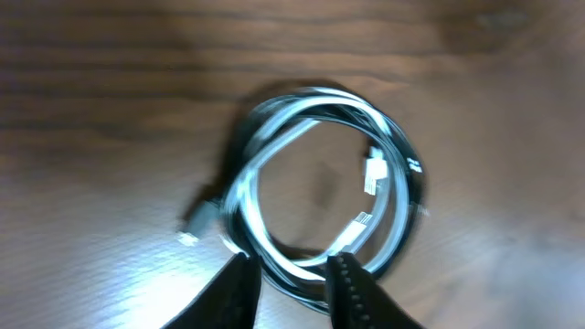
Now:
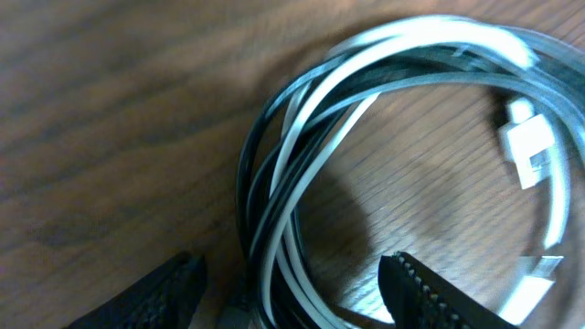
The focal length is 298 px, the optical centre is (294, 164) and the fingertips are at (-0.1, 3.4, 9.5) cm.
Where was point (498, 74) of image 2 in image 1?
[373, 132]
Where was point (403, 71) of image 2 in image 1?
[333, 113]
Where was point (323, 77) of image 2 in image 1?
[295, 101]
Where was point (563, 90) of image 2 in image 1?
[396, 152]
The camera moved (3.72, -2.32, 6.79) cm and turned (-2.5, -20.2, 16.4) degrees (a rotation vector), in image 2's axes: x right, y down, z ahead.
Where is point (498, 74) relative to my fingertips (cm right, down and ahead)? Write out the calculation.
Same point in image 1: (373, 132)
Lens distortion: small, but the parallax is too slight for a reliable depth
Depth by eye ≈ 10.5 cm
Right of the camera = (x − centre x) × depth / focal length = (498 − 294) × 10.5 / 298 = 7.2 cm
Down from the camera = (y − centre y) × depth / focal length = (74 − 164) × 10.5 / 298 = -3.2 cm
Offset = (right, down, depth) − fingertips = (7.2, -3.2, 10.5) − (-0.1, 3.4, 9.5) = (7.3, -6.6, 1.0) cm
Between the fingers? no
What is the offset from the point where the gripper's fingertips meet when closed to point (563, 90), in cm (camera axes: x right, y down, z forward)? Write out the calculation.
Same point in image 1: (396, 152)
Lens distortion: small, but the parallax is too slight for a reliable depth
Depth by eye ≈ 10.9 cm
Right of the camera ≈ 10.0 cm
Down from the camera ≈ -2.7 cm
Offset = (right, down, depth) − fingertips = (10.0, -2.7, 10.9) − (-0.1, 3.4, 9.5) = (10.1, -6.1, 1.4) cm
Between the fingers? no
